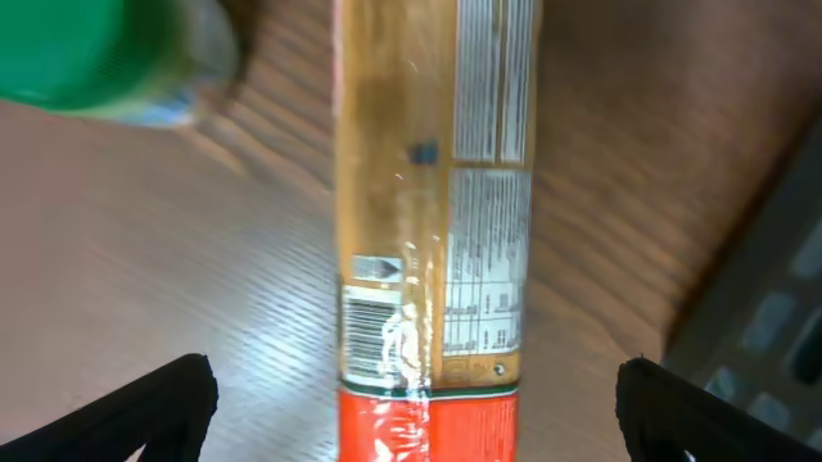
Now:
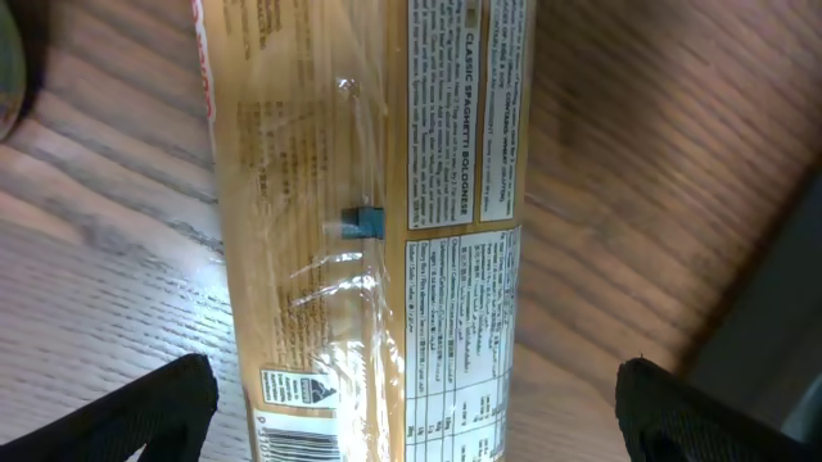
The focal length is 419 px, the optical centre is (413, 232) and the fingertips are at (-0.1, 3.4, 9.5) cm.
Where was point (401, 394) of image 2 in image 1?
[442, 278]
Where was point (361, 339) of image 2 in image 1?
[417, 235]
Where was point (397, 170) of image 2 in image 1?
[446, 120]
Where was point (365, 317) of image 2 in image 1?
[421, 219]
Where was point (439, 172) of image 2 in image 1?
[473, 125]
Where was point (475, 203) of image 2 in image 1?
[497, 148]
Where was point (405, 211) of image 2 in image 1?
[450, 147]
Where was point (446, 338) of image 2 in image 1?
[475, 242]
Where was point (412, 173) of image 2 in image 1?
[456, 124]
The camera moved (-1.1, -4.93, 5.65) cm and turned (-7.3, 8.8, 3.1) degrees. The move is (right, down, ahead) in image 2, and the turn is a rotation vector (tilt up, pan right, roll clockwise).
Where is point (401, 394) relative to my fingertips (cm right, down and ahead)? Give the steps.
Match in image 1: (442, 278)
Lens distortion: small
Corrected for the turn = (442, 278) rotated by (7.3, -8.8, -3.1) degrees = (378, 224)
Shift in y = 224 − 394 = -170 px
Pixels from centre = 224 − 232 = -8 px
Depth = (focal length × move down − pixels from centre × move ahead) / shift = (419 × (-4.93) − (-8) × 5.65) / (-170) = (-2065.67 − (-45.2)) / (-170) = -2020.47 / (-170) = 11.9 cm
Right of the camera = (x − centre x) × depth / focal length = (401 − 413) × 11.9 / 419 = -0.3 cm
Down from the camera = (y − centre y) × depth / focal length = (394 − 232) × 11.9 / 419 = 4.6 cm
From the fingertips = (right, down, depth) − fingertips = (-0.3, 4.6, 11.9) − (-0.1, 3.4, 9.5) = (-0.2, 1.2, 2.4) cm
Between the fingers? no
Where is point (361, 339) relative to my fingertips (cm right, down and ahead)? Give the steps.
Match in image 1: (417, 235)
Lens distortion: small
Corrected for the turn = (417, 235) rotated by (7.3, -8.8, -3.1) degrees = (351, 183)
Shift in y = 183 − 339 = -156 px
Pixels from centre = 183 − 232 = -49 px
Depth = (focal length × move down − pixels from centre × move ahead) / shift = (419 × (-4.93) − (-49) × 5.65) / (-156) = (-2065.67 − (-276.85)) / (-156) = -1788.82 / (-156) = 11.5 cm
Right of the camera = (x − centre x) × depth / focal length = (361 − 413) × 11.5 / 419 = -1.4 cm
Down from the camera = (y − centre y) × depth / focal length = (339 − 232) × 11.5 / 419 = 2.9 cm
From the fingertips = (right, down, depth) − fingertips = (-1.4, 2.9, 11.5) − (-0.1, 3.4, 9.5) = (-1.3, -0.5, 2.0) cm
Between the fingers? no
